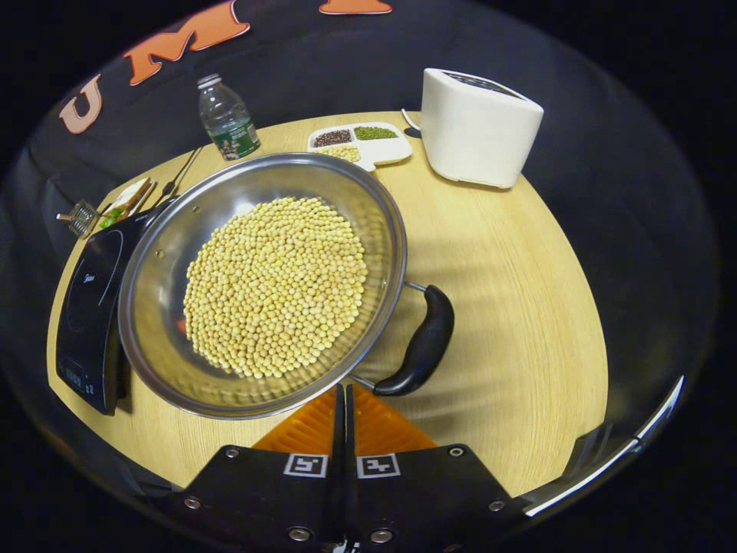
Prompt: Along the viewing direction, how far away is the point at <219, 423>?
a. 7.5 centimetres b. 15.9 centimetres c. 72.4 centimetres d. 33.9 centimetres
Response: b

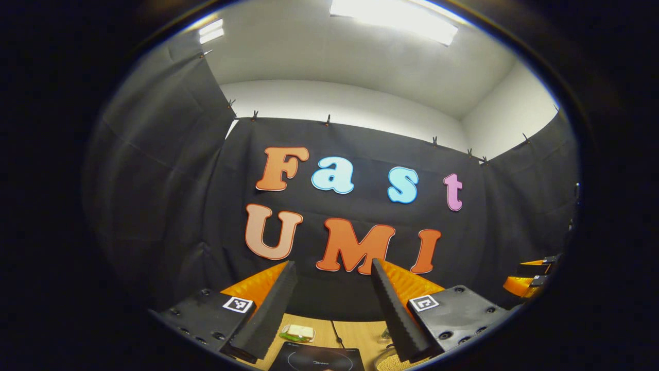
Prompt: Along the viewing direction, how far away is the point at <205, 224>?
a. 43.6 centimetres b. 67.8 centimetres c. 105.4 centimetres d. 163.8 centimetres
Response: b

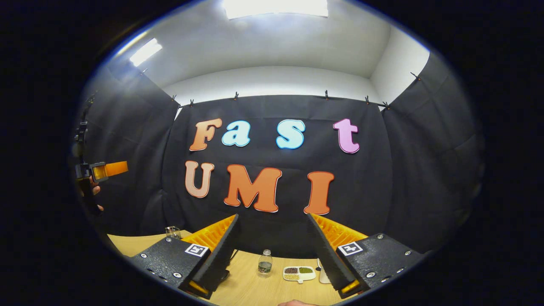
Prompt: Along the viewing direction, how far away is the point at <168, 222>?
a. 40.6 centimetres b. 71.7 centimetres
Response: b

